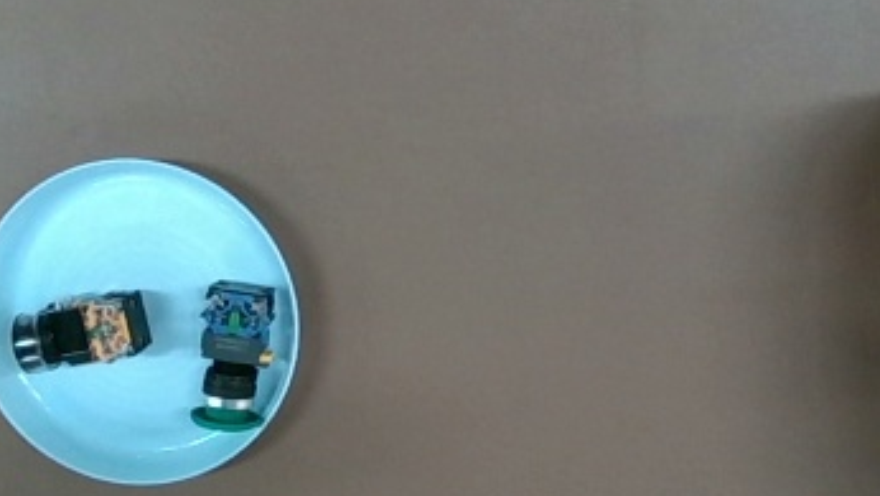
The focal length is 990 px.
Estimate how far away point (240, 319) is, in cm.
53.3
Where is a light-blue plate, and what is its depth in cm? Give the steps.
Pixel: (153, 227)
Edges: (133, 161), (133, 484)
Span in pixels = 484 - 161 = 323 px
Actual span ≈ 18.3 cm
Depth = focal length · actual span / span in pixels = 990 · 18.3 / 323 = 56.1 cm
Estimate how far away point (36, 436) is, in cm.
55.9
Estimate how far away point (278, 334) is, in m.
0.55
